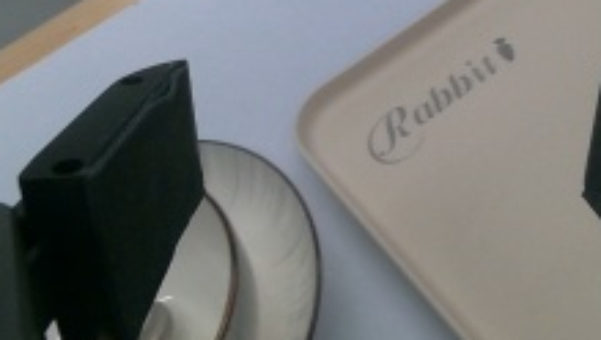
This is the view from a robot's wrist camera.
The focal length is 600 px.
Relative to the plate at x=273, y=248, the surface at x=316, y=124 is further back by 0.05 m.
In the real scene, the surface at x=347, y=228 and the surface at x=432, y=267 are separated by 0.05 m, point to point.
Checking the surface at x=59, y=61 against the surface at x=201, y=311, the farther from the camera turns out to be the surface at x=59, y=61.
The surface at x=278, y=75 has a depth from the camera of 0.37 m.
